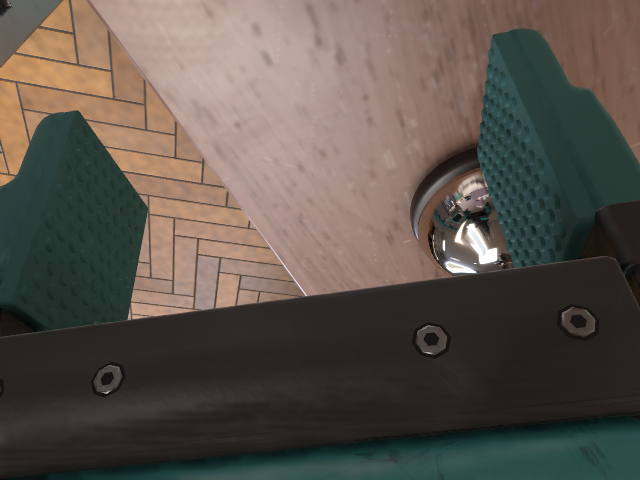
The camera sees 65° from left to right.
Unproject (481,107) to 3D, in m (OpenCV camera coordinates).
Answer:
(0.080, -0.066, 0.249)

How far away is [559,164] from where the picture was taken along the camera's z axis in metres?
0.09

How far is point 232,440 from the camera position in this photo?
0.06m

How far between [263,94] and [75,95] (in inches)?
44.04

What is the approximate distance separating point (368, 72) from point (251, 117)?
0.06 metres

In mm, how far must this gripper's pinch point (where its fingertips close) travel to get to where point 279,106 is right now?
125

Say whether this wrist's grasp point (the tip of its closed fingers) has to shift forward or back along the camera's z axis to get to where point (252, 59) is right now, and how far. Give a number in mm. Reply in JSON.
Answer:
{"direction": "forward", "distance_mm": 101}

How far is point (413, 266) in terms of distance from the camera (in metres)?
0.33

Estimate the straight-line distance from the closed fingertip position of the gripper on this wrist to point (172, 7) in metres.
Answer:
0.12

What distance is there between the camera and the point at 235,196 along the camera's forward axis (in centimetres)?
28.7

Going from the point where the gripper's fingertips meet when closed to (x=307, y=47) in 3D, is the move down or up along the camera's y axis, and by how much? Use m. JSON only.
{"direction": "up", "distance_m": 0.059}

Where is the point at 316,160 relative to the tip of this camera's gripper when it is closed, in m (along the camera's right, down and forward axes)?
(0.005, -0.016, 0.142)

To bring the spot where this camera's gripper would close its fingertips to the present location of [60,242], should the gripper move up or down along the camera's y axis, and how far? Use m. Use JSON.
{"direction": "down", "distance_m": 0.028}

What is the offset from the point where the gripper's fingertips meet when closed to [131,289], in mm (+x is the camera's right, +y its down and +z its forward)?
(-42, 40, 3)

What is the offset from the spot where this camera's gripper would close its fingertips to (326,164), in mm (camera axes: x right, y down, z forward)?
(10, -14, 144)

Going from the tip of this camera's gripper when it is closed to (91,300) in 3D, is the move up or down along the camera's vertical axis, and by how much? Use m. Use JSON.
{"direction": "down", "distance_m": 0.041}

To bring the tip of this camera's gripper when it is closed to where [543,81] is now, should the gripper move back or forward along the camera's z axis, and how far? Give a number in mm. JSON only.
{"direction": "back", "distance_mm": 33}

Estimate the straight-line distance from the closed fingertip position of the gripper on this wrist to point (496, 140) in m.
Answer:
0.05

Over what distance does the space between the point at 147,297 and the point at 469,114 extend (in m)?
1.63

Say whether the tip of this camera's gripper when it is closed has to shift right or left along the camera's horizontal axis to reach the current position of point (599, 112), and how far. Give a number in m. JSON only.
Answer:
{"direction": "right", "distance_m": 0.056}
